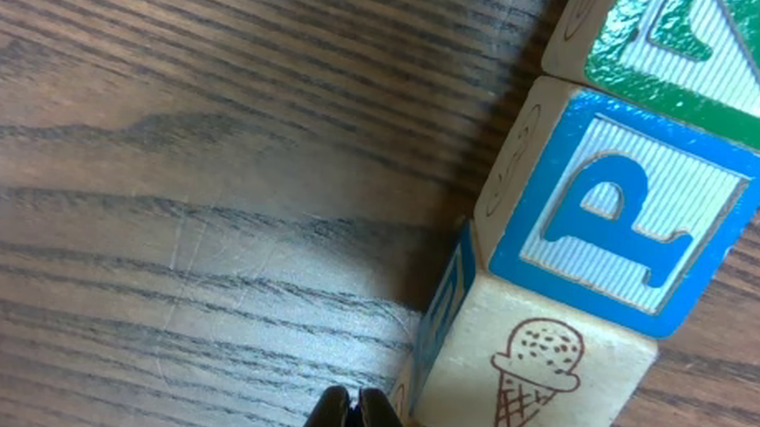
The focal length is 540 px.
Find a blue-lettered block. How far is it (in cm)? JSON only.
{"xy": [623, 196], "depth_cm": 7.4}
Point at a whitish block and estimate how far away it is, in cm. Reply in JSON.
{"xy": [722, 19], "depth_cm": 6.6}
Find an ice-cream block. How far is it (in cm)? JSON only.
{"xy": [530, 369], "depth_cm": 8.6}
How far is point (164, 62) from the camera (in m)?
0.109
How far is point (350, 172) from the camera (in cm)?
11.0
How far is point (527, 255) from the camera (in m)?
0.080
